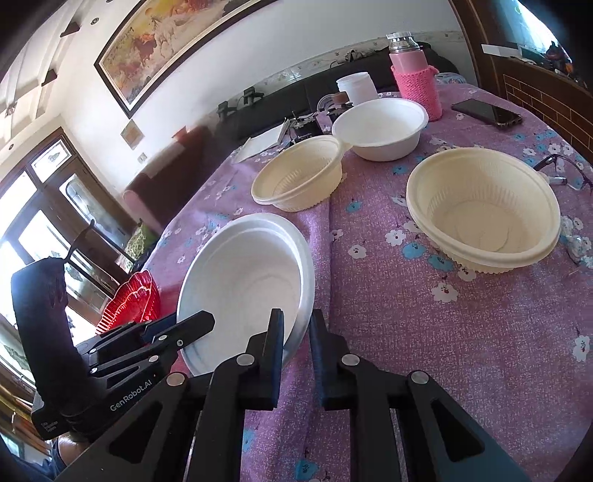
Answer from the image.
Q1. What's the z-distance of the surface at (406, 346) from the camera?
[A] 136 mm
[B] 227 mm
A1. [A]

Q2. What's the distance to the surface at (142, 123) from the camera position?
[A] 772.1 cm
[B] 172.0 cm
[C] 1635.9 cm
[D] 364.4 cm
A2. [B]

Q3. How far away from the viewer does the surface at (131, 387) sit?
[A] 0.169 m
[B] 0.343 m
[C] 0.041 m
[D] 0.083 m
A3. [D]

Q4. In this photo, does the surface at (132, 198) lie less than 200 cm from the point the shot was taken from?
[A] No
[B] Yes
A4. [B]

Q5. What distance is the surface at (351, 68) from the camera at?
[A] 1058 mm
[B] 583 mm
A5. [A]

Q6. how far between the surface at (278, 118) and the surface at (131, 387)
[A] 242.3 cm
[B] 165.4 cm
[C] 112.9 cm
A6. [B]

